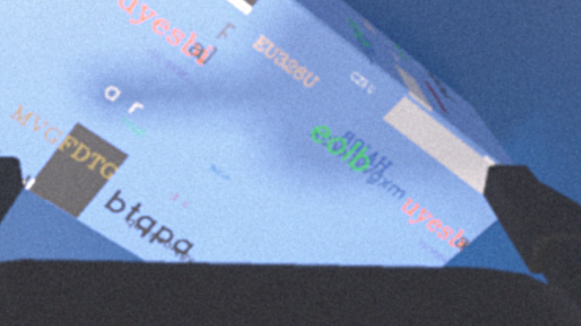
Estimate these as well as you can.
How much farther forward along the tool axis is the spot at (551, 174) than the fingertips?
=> roughly 10.4 cm
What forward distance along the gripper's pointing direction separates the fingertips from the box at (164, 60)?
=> roughly 4.1 cm
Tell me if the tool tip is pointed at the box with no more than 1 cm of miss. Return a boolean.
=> false
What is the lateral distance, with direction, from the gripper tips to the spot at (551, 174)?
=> right: 12.5 cm
